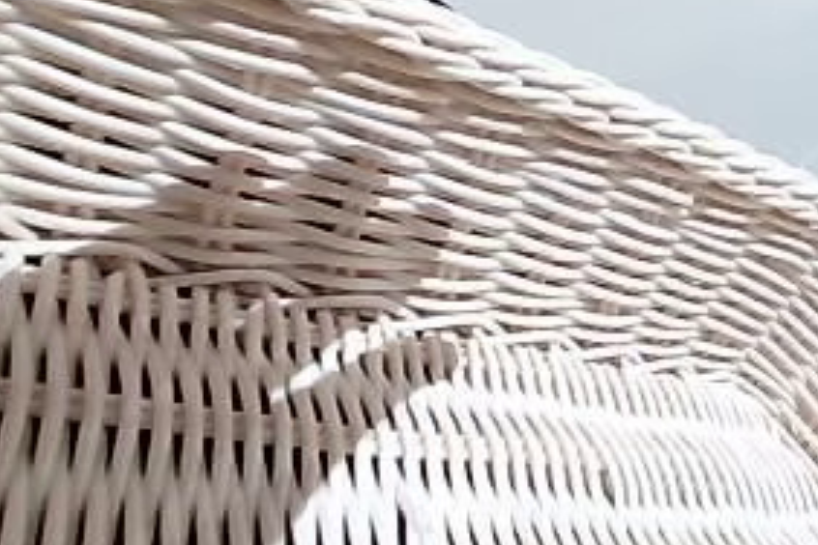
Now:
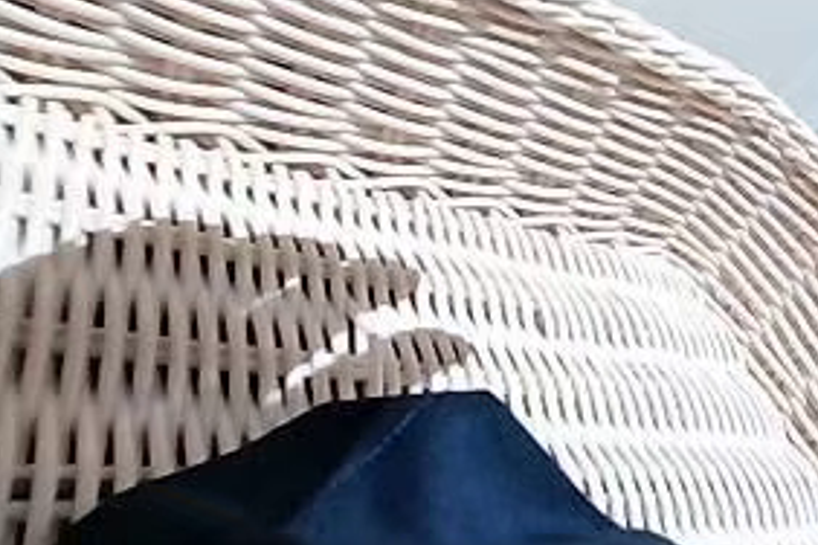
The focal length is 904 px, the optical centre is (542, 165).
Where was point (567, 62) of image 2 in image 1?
[637, 183]
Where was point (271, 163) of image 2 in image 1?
[314, 310]
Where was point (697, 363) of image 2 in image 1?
[778, 521]
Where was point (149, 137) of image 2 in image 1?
[183, 291]
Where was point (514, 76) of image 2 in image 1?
[580, 200]
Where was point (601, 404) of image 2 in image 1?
out of view
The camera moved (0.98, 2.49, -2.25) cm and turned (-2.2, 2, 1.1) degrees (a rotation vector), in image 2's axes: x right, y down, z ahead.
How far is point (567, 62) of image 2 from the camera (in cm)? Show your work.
Same point in image 1: (637, 183)
Lens distortion: small
Corrected for the turn = (637, 183) rotated by (2.2, -2, -1.1) degrees = (605, 147)
Shift in y = 147 - 62 = 85 px
Pixels from centre = 147 - 165 = -18 px
Depth = (focal length * move down - pixels from centre * move ahead) / shift = (904 * 2.49 - (-18) * (-2.25)) / 85 = (2250.96 - 40.5) / 85 = 2210.46 / 85 = 26.0 cm
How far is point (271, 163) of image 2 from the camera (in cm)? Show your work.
Same point in image 1: (314, 310)
Lens distortion: small
Corrected for the turn = (314, 310) rotated by (2.2, -2, -1.1) degrees = (284, 280)
Shift in y = 280 - 163 = 117 px
Pixels from centre = 280 - 165 = 115 px
Depth = (focal length * move down - pixels from centre * move ahead) / shift = (904 * 2.49 - 115 * (-2.25)) / 117 = (2250.96 - (-258.75)) / 117 = 2509.71 / 117 = 21.5 cm
